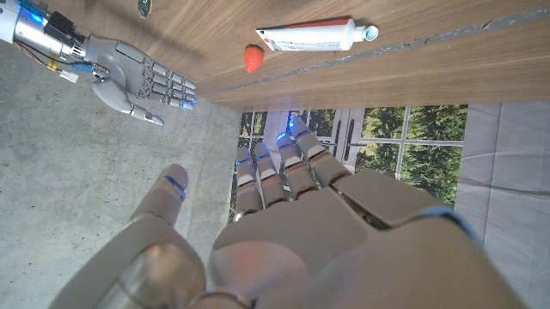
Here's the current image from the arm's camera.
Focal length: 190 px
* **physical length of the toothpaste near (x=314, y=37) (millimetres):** 185
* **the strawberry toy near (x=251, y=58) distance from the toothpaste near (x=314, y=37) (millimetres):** 150
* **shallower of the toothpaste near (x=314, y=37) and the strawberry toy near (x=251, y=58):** toothpaste
